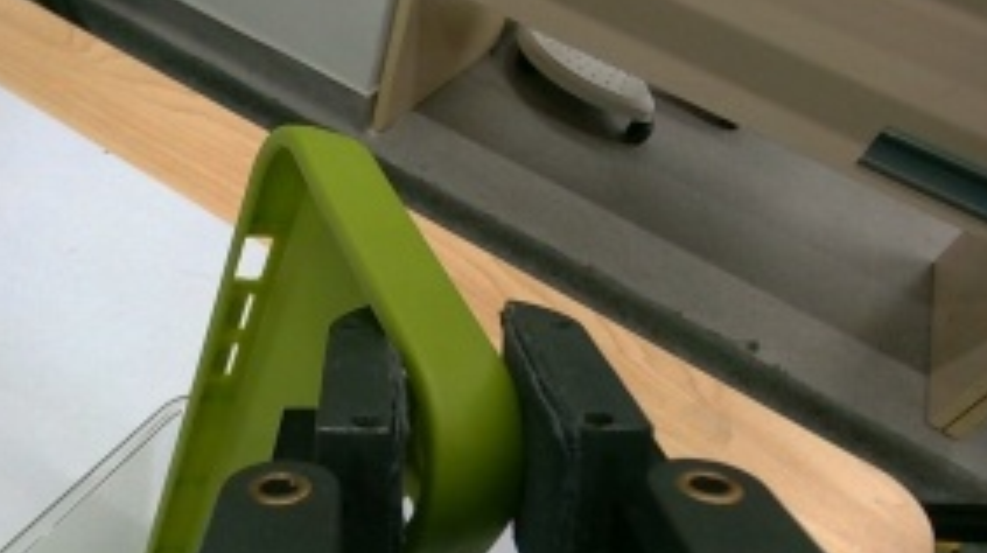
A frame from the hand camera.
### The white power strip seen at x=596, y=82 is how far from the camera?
roughly 1.685 m

